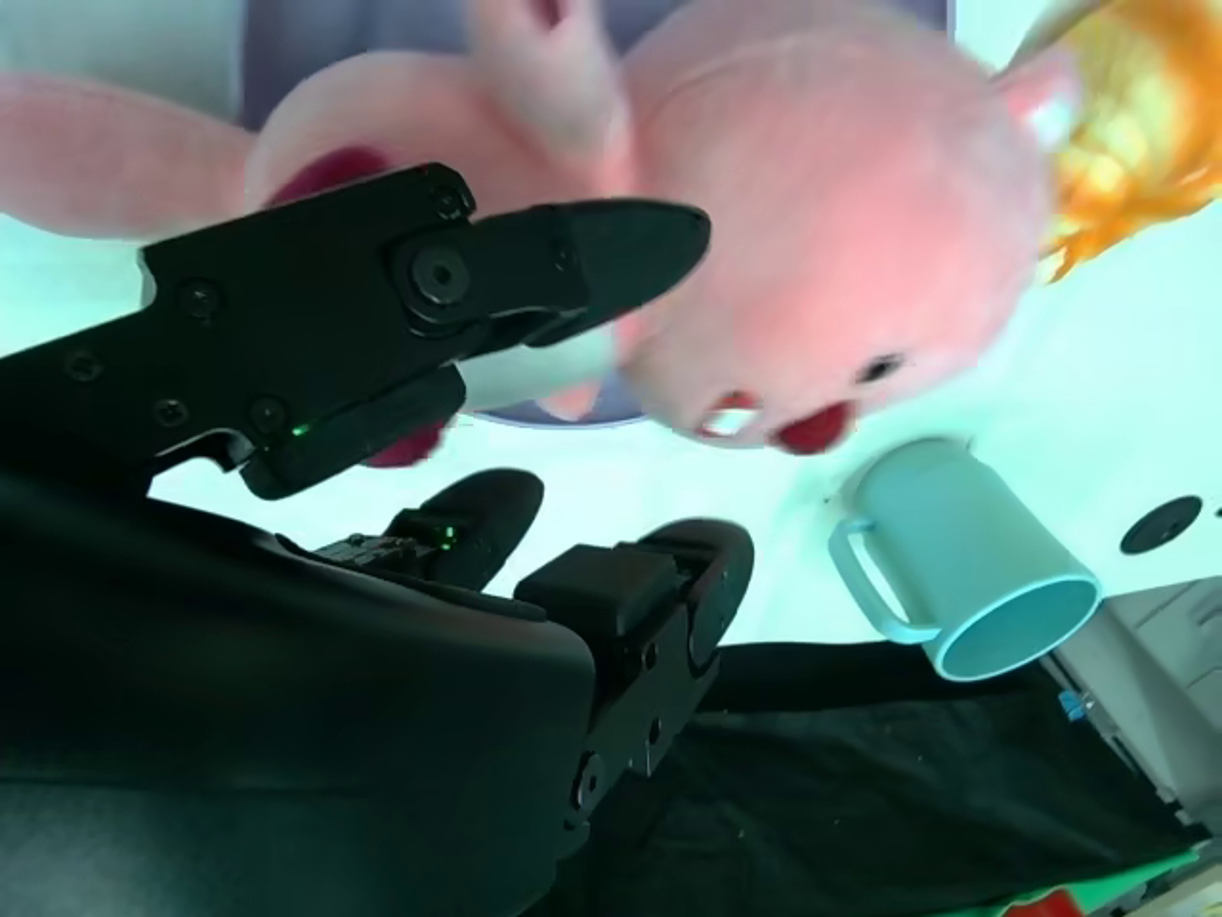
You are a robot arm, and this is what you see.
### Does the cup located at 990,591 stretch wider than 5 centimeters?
yep

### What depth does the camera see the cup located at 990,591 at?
30.5 centimeters

